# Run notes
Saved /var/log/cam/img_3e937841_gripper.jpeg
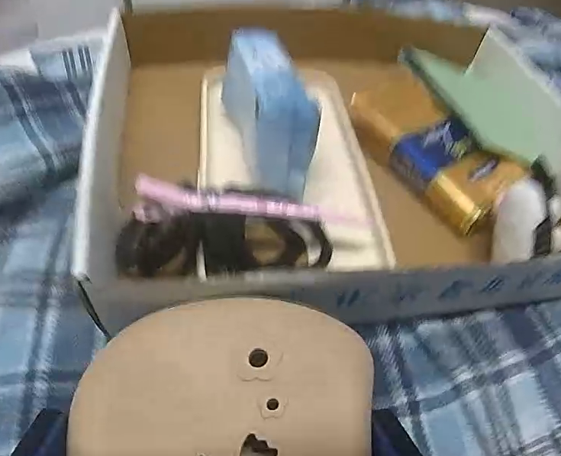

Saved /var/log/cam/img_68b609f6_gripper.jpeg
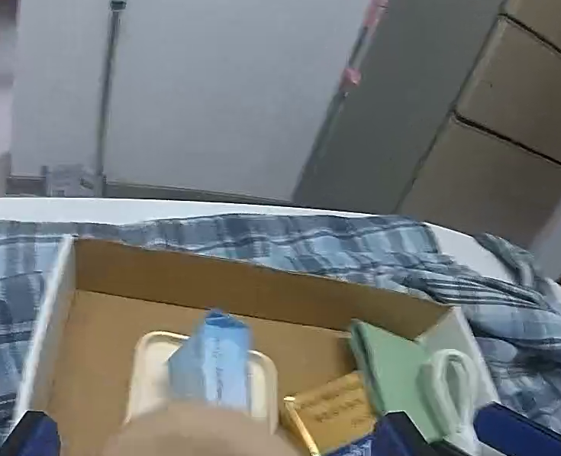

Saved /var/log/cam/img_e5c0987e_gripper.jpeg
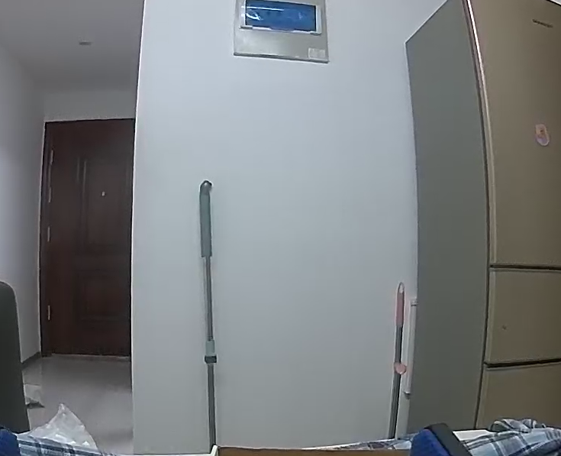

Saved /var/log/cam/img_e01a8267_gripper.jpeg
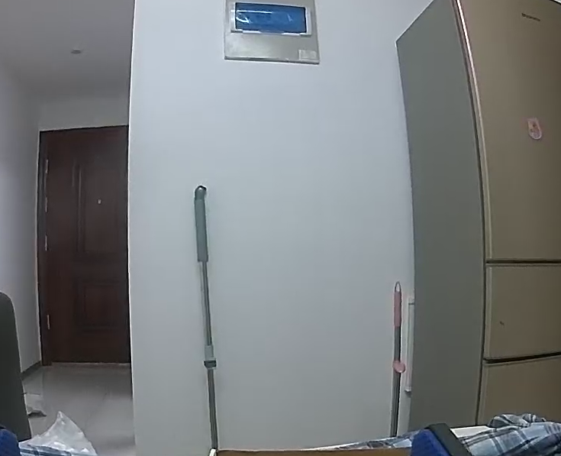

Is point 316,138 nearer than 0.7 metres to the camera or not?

no

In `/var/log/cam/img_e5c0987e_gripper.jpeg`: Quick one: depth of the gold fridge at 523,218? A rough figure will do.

around 1.10 metres

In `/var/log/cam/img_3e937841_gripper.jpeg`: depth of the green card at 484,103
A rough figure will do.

around 0.25 metres

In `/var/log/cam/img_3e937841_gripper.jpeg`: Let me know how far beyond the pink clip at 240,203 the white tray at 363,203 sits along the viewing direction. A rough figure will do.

around 0.03 metres

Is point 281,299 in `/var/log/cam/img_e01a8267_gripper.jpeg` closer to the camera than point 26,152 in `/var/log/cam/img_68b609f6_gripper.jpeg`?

no

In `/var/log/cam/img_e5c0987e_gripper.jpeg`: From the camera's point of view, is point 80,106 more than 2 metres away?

yes

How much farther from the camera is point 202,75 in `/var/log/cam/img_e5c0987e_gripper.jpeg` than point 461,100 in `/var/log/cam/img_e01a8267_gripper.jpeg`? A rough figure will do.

0.31 metres

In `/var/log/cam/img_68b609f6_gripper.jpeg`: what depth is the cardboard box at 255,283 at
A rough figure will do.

around 0.25 metres

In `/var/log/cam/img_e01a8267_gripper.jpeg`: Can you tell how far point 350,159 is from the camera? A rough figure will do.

around 1.56 metres

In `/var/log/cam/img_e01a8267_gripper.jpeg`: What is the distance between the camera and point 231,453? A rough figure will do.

around 0.42 metres

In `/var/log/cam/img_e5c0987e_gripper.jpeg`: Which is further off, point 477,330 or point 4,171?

point 4,171

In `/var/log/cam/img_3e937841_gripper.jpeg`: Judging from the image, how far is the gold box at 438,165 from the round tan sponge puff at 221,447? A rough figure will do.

around 0.16 metres

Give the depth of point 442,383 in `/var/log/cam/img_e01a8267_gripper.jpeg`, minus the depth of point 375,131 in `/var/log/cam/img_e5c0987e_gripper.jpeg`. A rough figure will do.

-0.27 metres

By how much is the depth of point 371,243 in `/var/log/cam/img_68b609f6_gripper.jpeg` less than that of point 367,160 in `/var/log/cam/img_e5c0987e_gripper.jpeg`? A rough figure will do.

1.18 metres

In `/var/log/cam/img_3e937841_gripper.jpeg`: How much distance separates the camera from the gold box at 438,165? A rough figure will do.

around 0.21 metres

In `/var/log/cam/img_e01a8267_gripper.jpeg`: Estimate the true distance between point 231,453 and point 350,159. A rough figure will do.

around 1.26 metres

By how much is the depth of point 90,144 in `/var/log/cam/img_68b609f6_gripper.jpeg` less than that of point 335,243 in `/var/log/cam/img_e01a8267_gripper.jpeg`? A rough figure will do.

0.27 metres

